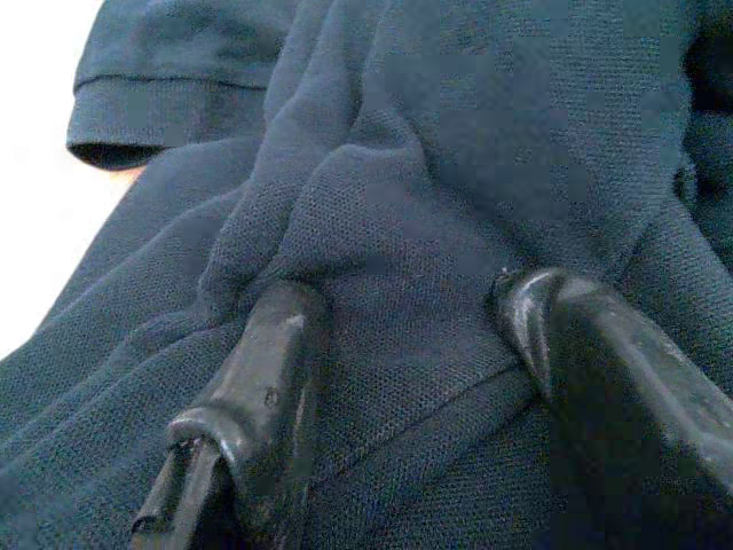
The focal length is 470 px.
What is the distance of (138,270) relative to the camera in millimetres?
115

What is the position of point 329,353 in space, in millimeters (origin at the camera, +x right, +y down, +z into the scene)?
(-7, 16, 91)

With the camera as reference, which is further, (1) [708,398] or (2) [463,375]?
(2) [463,375]

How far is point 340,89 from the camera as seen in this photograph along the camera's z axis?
0.124 metres

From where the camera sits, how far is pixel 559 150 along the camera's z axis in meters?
0.092

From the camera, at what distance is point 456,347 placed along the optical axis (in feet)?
0.306

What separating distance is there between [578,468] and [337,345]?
4.9cm

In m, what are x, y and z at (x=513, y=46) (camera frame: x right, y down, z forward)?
(0.029, -0.044, 0.089)

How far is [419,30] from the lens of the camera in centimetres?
10.1

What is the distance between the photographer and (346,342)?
95 mm

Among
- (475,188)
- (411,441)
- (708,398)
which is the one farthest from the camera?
(475,188)

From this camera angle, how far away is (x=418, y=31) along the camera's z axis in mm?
101

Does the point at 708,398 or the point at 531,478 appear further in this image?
the point at 531,478

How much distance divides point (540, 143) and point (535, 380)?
0.156ft

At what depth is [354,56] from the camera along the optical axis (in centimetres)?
12.2

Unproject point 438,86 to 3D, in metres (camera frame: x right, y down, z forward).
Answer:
(0.016, -0.042, 0.103)

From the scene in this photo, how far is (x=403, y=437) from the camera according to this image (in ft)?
0.262

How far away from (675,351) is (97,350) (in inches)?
4.56

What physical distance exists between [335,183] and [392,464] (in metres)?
0.056

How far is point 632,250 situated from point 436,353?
4.5 centimetres

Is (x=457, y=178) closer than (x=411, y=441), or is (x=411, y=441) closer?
(x=411, y=441)

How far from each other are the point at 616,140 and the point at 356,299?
60 millimetres

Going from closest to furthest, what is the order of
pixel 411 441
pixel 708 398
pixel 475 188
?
pixel 708 398 → pixel 411 441 → pixel 475 188
